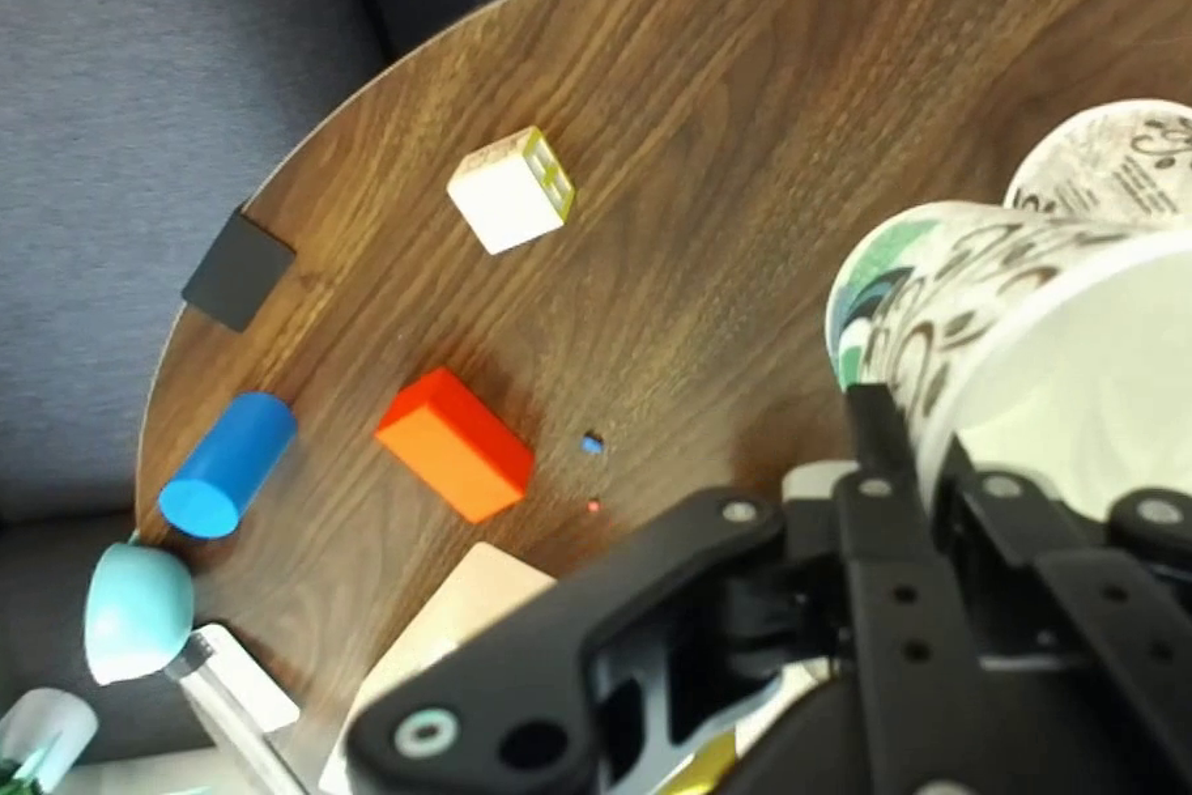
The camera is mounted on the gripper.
Side to side, the width of the blue cylinder at column 228, row 463 is about 3.0 centimeters.
The camera sees the small cube at column 515, row 191 at a depth of 33.2 centimeters.
The maximum extent of the red block at column 454, row 445 is roughly 6.7 centimeters.
From the image, the width of the small cube at column 515, row 191 is estimated at 3.9 centimeters.
